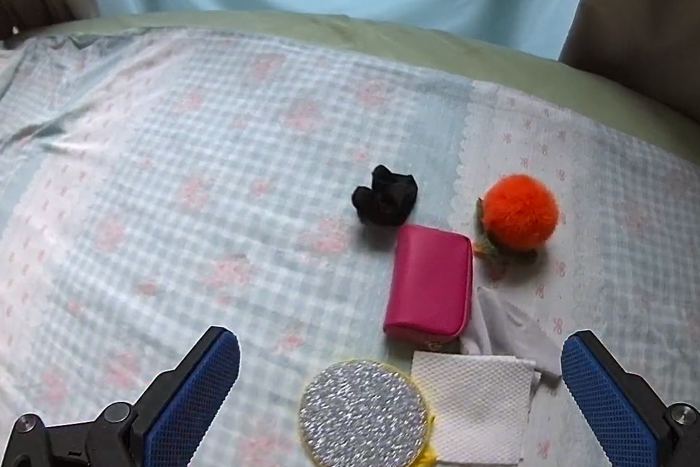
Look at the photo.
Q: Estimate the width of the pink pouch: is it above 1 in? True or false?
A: True.
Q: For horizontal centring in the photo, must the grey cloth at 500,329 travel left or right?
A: Left.
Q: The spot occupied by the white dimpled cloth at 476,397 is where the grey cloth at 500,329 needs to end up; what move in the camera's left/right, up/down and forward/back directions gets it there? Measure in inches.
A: 1.1 in left / 2.1 in down / 1.3 in back.
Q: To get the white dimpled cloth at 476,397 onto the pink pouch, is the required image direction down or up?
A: Up.
